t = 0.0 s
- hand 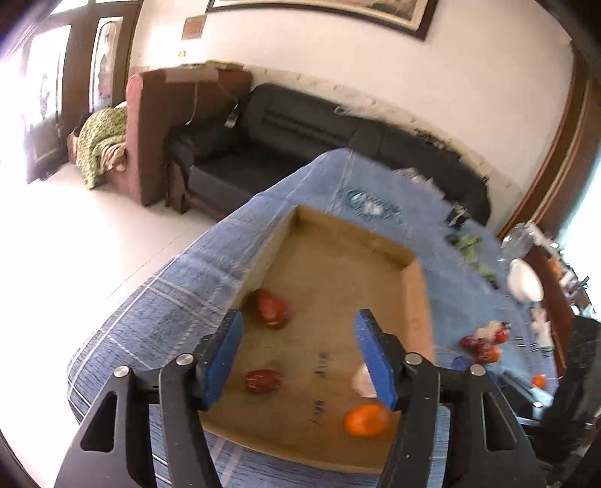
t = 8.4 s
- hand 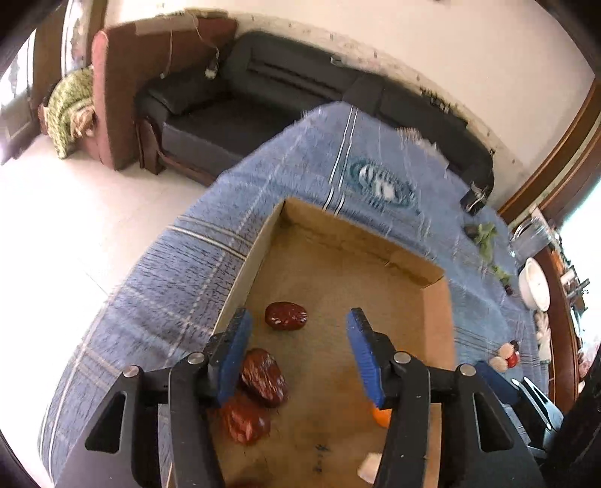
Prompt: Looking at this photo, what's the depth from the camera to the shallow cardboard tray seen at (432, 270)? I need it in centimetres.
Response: 22.9 cm

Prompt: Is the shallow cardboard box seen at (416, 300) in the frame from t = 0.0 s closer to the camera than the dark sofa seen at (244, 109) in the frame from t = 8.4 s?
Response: Yes

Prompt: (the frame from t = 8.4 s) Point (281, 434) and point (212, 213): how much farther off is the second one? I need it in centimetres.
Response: 8.3 cm

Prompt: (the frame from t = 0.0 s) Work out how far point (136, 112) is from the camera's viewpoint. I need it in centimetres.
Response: 83.7 cm

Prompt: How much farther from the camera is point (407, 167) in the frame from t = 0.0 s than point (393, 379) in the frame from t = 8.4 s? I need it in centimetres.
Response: 115.6 cm

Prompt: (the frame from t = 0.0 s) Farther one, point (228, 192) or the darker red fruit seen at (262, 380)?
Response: Point (228, 192)

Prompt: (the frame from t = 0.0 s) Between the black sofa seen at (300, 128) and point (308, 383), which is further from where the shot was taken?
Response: The black sofa seen at (300, 128)

